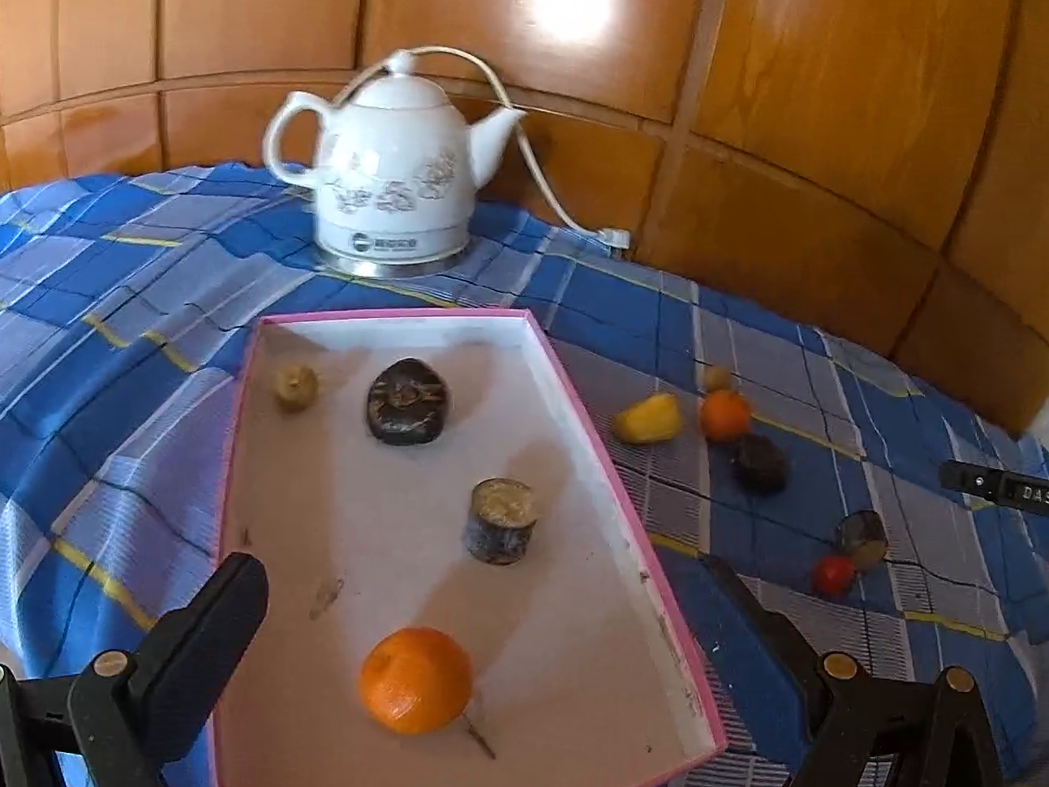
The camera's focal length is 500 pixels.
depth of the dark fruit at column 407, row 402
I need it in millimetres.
approximately 267 millimetres

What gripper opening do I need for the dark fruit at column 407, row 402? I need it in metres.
approximately 0.046 metres

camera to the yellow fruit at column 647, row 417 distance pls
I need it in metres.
approximately 0.297 metres

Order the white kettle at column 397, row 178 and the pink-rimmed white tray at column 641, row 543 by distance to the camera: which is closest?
the pink-rimmed white tray

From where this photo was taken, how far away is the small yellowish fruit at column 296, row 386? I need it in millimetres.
approximately 273 millimetres

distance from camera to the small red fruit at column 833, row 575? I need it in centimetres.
approximately 22.7 centimetres

